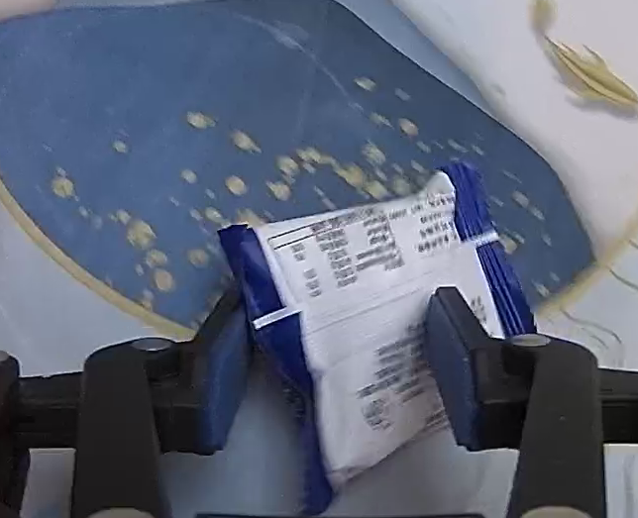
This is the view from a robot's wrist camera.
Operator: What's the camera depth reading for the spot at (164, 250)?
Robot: The depth is 0.18m.
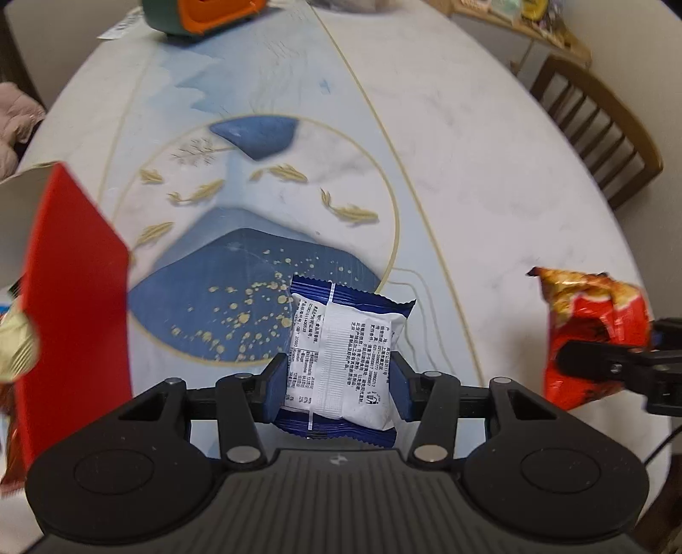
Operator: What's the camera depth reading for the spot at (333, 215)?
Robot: The depth is 0.24m.
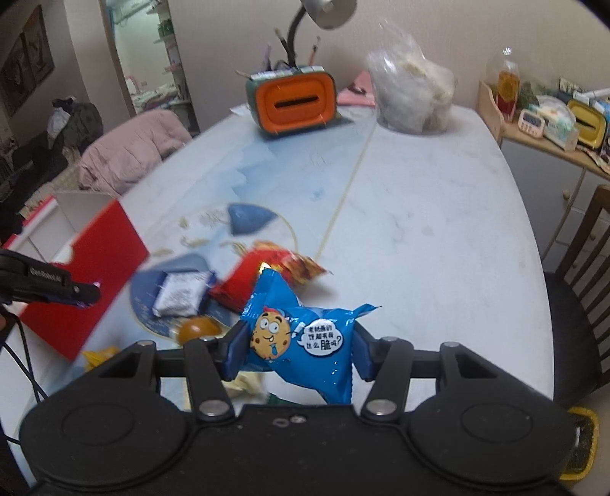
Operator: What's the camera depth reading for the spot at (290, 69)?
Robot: The depth is 0.53m.
